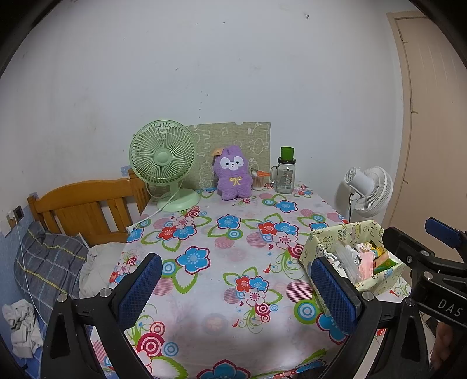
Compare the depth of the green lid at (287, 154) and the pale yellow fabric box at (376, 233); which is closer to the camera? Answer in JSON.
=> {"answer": "pale yellow fabric box"}
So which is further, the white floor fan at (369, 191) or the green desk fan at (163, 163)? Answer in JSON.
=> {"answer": "white floor fan"}
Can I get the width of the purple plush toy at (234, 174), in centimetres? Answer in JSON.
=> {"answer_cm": 13.6}
